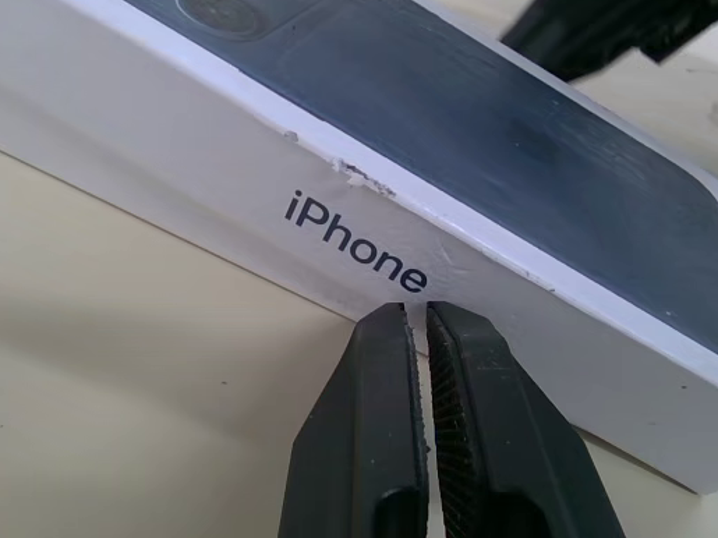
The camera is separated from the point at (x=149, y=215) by 10.9 cm.
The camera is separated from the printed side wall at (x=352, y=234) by 9.5 cm.
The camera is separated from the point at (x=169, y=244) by 11.5 cm.
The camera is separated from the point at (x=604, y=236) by 10.7 cm.
